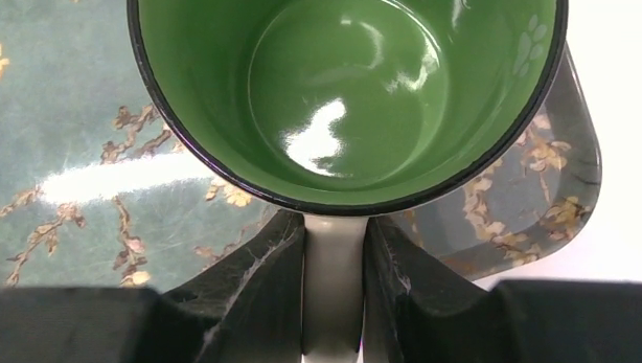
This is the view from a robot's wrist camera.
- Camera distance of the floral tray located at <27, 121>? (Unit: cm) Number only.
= 21.0
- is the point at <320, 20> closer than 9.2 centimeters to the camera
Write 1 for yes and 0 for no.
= 0
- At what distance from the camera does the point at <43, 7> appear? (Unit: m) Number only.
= 0.212
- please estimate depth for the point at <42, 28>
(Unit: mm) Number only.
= 212
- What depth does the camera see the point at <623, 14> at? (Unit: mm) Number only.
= 224
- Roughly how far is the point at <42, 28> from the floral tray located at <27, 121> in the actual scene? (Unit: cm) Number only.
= 4.4
